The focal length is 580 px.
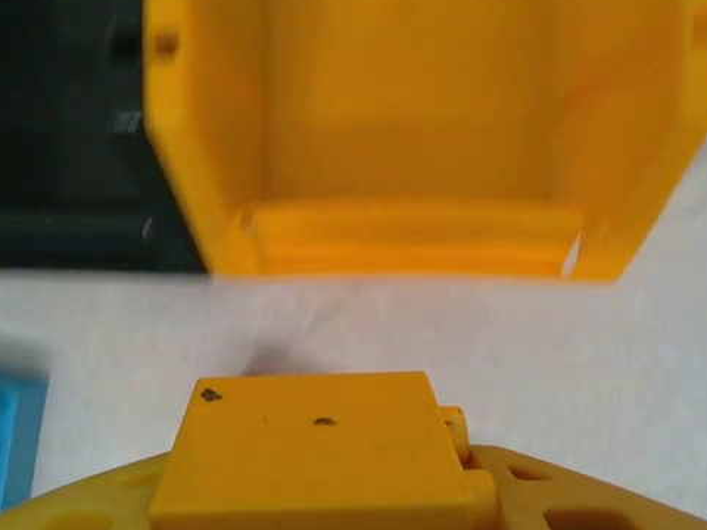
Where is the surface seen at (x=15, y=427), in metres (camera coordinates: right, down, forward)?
(-0.121, 0.058, 0.200)

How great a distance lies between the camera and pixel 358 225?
16.3 cm

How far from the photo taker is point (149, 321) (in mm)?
212

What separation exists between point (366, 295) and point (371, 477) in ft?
0.447

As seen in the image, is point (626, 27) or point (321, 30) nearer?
point (626, 27)

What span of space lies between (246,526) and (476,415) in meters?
0.152

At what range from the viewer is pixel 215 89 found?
0.481 ft

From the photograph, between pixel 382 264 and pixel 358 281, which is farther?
pixel 358 281

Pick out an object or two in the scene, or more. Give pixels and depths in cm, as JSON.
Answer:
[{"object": "yellow container", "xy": [402, 239], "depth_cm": 16.5}, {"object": "yellow brick", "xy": [314, 483], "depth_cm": 7.0}]

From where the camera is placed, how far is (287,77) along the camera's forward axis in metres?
0.200

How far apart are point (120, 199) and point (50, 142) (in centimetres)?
3.4

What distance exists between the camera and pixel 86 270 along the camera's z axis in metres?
0.180

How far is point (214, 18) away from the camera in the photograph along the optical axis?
0.476 ft

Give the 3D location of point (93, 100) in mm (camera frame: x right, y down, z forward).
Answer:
(-95, -60, 205)

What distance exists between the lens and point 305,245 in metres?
0.170

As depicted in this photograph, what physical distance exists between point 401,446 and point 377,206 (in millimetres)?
94

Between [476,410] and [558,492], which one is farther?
[476,410]

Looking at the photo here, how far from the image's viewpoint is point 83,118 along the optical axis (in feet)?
0.676
